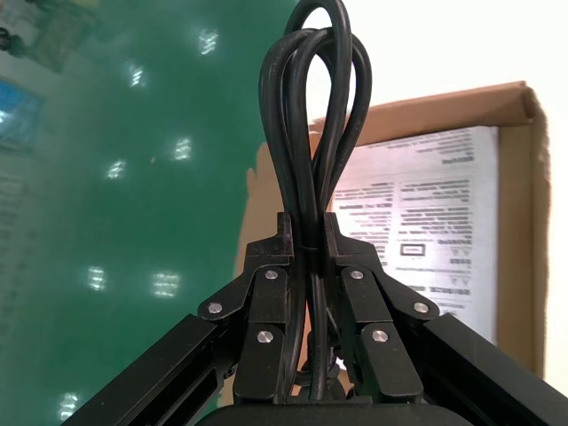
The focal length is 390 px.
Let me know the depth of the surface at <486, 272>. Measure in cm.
About 27.9 cm from the camera.
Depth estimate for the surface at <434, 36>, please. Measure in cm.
It's roughly 35.4 cm from the lens.
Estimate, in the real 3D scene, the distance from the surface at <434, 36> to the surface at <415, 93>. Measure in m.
I get 0.057 m.
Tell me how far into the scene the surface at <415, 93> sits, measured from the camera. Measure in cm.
I'd estimate 35.0 cm.
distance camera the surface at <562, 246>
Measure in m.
Somewhere near 0.259 m.
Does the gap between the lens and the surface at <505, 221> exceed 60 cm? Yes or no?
no
